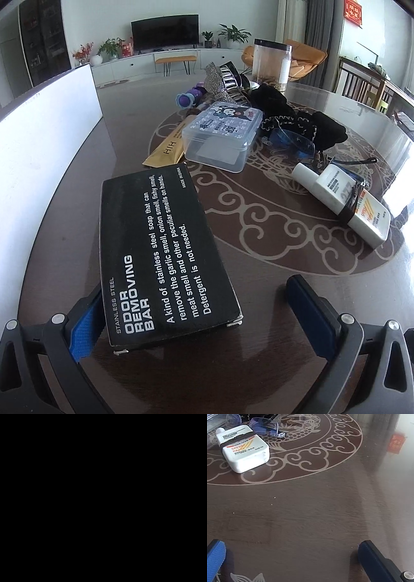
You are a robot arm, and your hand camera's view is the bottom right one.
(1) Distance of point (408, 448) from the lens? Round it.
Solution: 10 inches
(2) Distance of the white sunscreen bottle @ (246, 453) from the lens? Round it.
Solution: 7 inches
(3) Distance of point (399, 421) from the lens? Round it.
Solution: 15 inches
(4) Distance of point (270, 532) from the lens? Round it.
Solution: 5 inches
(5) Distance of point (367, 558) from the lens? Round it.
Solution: 4 inches
